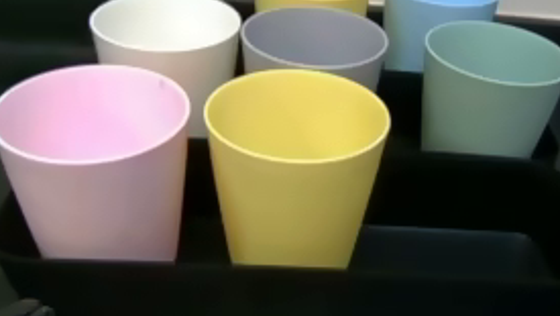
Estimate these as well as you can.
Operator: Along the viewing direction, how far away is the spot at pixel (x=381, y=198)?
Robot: 33.4 cm
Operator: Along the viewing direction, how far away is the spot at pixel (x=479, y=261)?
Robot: 32.4 cm
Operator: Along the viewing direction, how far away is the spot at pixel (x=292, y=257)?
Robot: 27.0 cm
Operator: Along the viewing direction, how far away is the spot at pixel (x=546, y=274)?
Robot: 31.6 cm
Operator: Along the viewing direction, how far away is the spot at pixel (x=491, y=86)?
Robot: 30.7 cm
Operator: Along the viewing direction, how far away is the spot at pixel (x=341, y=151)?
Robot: 29.8 cm
